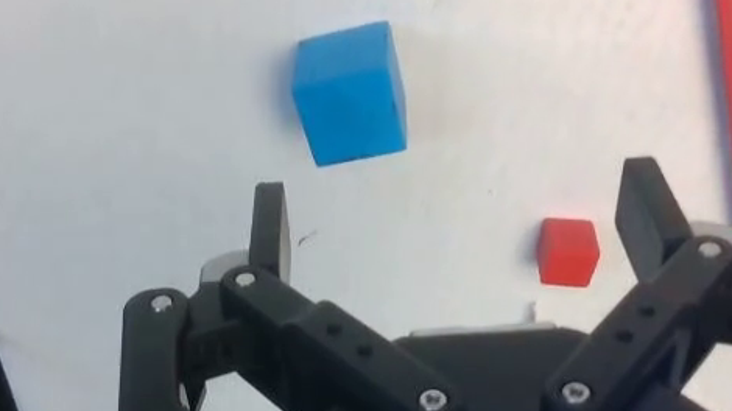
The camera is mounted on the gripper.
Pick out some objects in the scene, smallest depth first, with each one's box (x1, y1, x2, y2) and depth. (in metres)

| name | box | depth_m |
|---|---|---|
| blue cube | [291, 22, 406, 167] | 0.463 |
| small red cube | [537, 218, 600, 288] | 0.552 |

